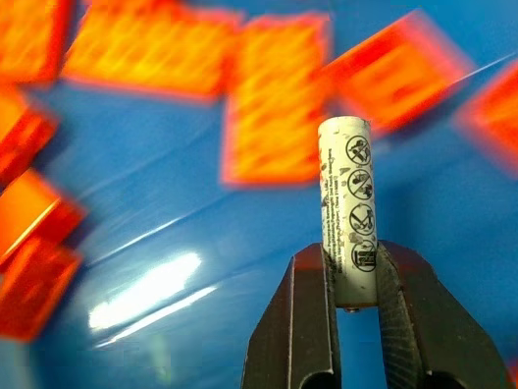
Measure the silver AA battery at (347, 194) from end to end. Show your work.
Actual span ≈ 4.8 cm
Edge pixels: (344, 117), (352, 308)
Span in the image = √((352 − 344)² + (308 − 117)²) = 191 px
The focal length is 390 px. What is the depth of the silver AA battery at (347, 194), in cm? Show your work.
Depth = focal length × actual span / span in the image = 390 × 4.8 / 191 = 9.8 cm
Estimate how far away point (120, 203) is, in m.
0.143
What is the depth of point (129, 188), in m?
0.144
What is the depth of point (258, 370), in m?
0.062
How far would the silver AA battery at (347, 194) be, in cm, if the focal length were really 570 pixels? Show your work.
Depth = focal length × actual span / span in the image = 570 × 4.8 / 191 = 14.3 cm
